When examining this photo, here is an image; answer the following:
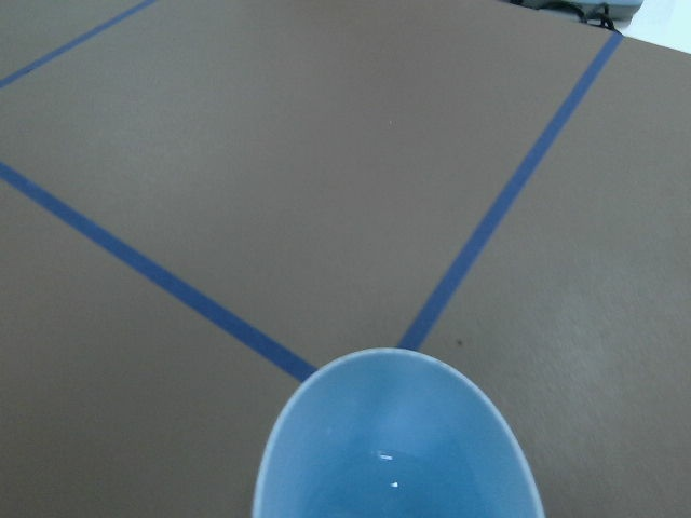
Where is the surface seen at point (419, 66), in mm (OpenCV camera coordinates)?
(61, -157, 410)

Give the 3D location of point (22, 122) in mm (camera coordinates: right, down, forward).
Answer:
(-243, -101, 372)

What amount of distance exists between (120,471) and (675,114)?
424mm

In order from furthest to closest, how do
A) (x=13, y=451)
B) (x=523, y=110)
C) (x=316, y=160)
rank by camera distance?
(x=523, y=110) > (x=316, y=160) > (x=13, y=451)

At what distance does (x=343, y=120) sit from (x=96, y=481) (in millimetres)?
273

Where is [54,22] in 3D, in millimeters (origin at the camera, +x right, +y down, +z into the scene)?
(-270, -218, 460)

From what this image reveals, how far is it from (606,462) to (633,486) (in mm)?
14

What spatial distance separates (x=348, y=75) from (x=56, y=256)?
0.828 ft

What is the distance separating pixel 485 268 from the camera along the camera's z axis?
28.5 cm

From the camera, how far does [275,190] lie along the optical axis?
325mm

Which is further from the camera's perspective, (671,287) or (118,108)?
(118,108)

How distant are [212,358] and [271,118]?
19.6 cm

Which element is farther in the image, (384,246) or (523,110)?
(523,110)

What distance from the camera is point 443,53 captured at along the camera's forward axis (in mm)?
419

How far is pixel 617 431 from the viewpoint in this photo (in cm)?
23.3

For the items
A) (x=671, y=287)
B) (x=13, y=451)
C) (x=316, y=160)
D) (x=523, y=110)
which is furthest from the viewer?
(x=523, y=110)

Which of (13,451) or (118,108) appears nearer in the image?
(13,451)

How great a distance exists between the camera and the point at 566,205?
31.3cm

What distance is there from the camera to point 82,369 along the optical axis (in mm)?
254

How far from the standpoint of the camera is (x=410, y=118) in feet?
1.211

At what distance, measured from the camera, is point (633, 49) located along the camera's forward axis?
42.3 centimetres

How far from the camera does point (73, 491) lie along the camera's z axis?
22.2 cm

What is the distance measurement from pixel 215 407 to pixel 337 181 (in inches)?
6.39
